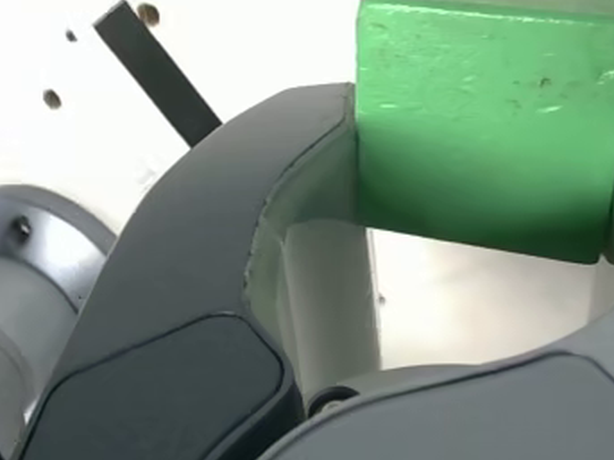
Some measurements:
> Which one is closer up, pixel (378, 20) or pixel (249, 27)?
pixel (378, 20)
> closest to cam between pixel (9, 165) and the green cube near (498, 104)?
green cube near (498, 104)
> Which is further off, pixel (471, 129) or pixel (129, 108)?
pixel (129, 108)
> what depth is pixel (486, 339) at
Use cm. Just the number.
27.3
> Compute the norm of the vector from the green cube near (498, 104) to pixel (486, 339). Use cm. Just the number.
19.4
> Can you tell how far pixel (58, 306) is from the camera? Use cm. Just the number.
30.9
